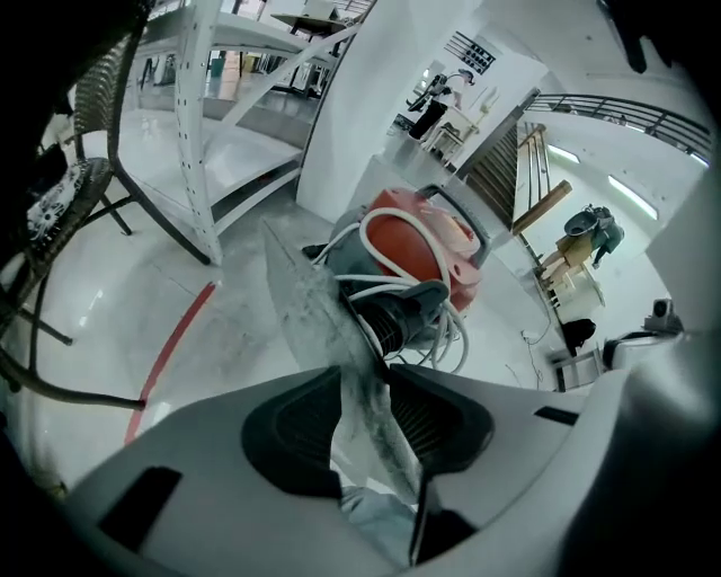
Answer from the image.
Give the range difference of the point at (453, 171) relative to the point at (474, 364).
1325 millimetres

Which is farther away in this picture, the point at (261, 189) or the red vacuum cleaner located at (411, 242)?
the point at (261, 189)

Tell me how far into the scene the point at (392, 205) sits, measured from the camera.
170 millimetres

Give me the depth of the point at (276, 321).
426 millimetres

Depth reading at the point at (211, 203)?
325 millimetres

